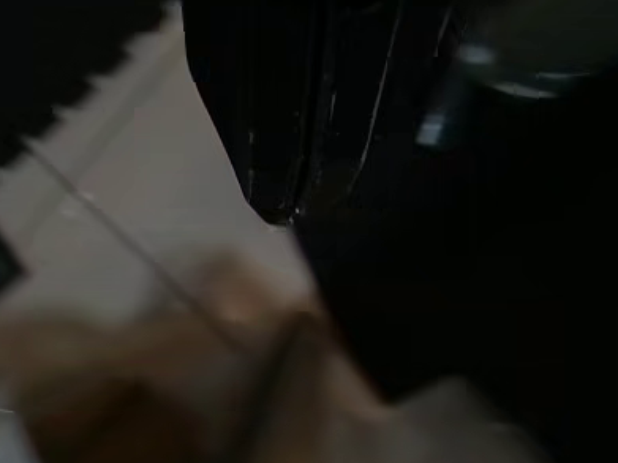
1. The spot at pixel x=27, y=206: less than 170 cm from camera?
yes
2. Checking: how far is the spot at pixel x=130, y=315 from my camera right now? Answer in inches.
28
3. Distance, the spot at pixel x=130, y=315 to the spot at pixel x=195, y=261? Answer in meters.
0.10
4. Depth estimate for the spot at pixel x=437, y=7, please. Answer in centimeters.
7
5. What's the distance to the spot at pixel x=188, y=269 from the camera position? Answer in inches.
27
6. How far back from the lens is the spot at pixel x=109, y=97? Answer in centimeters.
67
